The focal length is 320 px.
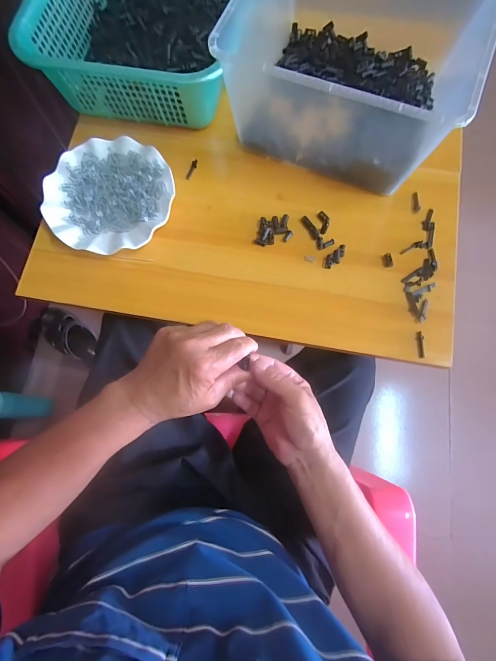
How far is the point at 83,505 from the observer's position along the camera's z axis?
0.41m

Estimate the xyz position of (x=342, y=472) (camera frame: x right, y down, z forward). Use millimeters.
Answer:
(97, 147, 320)

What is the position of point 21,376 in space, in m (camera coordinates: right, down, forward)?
(-0.634, 0.133, 0.892)

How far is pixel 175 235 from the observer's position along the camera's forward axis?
0.47 meters

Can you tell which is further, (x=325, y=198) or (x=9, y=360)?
(x=9, y=360)

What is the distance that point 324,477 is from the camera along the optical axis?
316 millimetres

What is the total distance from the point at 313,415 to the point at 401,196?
0.36 m

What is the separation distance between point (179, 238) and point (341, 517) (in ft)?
1.33

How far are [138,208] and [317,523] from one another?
0.46 metres

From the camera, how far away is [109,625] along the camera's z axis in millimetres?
221

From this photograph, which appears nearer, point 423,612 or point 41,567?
point 423,612

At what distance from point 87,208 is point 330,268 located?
0.36m

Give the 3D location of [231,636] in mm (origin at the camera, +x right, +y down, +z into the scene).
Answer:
(-13, 243, 237)

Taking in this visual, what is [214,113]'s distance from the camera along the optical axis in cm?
52.3

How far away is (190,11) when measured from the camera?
1.874ft

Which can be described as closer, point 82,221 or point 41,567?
point 41,567

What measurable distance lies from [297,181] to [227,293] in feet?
0.66

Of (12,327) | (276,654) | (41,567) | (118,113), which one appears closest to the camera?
(276,654)

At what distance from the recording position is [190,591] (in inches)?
10.86

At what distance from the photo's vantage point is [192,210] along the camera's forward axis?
19.06 inches

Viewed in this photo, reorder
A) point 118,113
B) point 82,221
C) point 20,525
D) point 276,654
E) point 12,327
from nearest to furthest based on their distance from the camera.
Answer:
point 276,654 < point 20,525 < point 82,221 < point 118,113 < point 12,327

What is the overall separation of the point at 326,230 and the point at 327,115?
199 mm

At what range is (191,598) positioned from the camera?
10.62 inches
